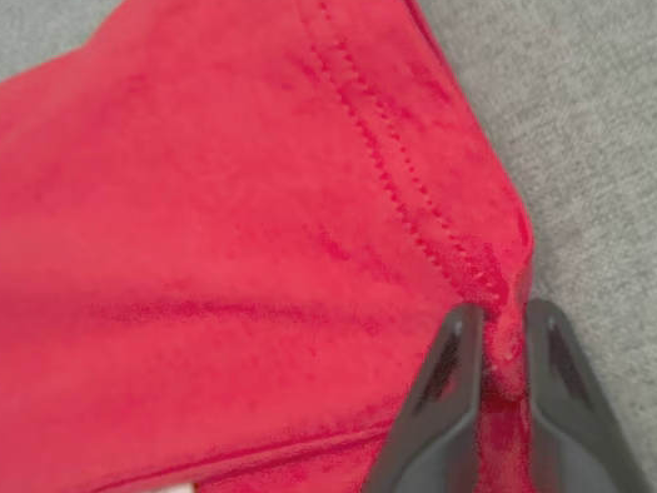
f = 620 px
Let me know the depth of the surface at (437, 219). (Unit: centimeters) About 10.0 cm.
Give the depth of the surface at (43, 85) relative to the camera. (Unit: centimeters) About 16.1 cm.
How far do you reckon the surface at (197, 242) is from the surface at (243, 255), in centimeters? About 1.0 cm.
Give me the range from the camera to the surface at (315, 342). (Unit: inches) About 4.1 in.
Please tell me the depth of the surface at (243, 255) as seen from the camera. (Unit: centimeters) About 11.4 cm.
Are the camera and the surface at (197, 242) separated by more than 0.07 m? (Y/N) Y.
